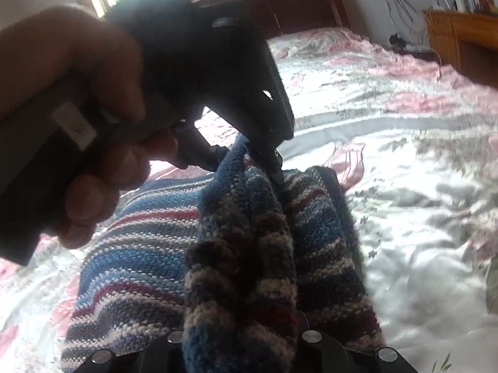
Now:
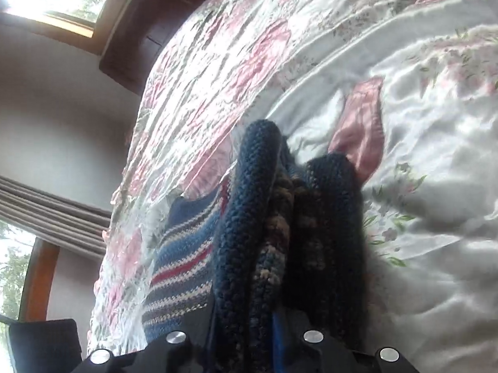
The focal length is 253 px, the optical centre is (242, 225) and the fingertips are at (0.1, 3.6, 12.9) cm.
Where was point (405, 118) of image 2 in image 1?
[380, 161]
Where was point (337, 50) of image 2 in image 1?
[336, 122]
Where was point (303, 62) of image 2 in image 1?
[306, 122]
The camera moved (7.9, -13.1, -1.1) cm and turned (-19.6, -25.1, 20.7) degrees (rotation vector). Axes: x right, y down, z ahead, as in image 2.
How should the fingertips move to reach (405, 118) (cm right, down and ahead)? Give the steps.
Match in image 1: (380, 161)
Lens distortion: too large to triangulate
Depth by eye ≈ 13.3 cm
Right of the camera ≈ 10.9 cm
Down from the camera ≈ -7.2 cm
Offset = (right, down, depth) - fingertips = (10.9, -7.2, 13.3) - (0.1, 3.6, 12.9) = (10.8, -10.8, 0.4) cm
Would closing now pinch that exact spot? no
